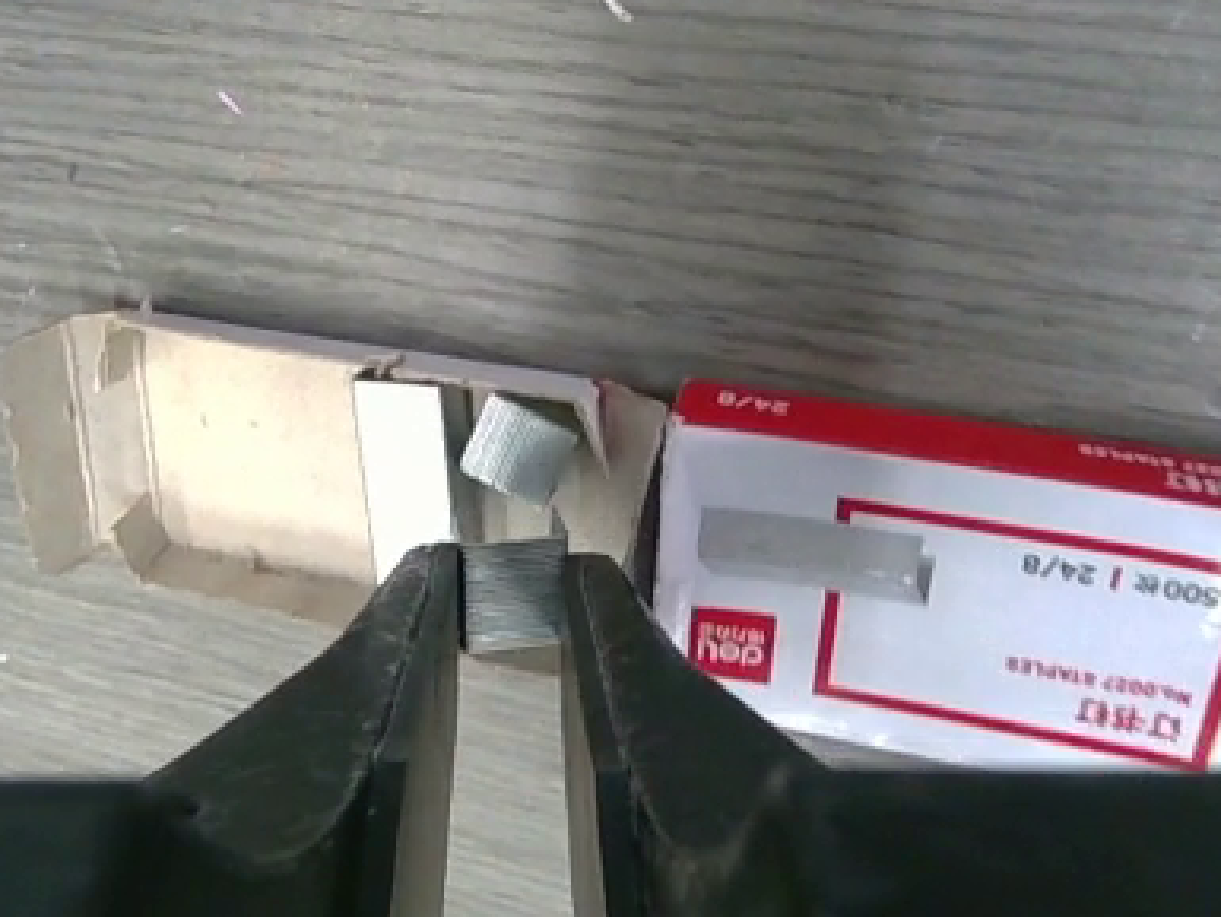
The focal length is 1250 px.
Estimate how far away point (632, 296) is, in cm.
14.7
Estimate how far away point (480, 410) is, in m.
0.154
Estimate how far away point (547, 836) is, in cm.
18.7
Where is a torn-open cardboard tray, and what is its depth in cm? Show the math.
Location: (252, 464)
Endpoints: (10, 434), (634, 526)
Span in pixels = sqrt((634 - 10)^2 + (526 - 434)^2) = 631 px
Real span ≈ 8.5 cm
Depth = focal length * real span / span in pixels = 1250 * 8.5 / 631 = 16.8 cm
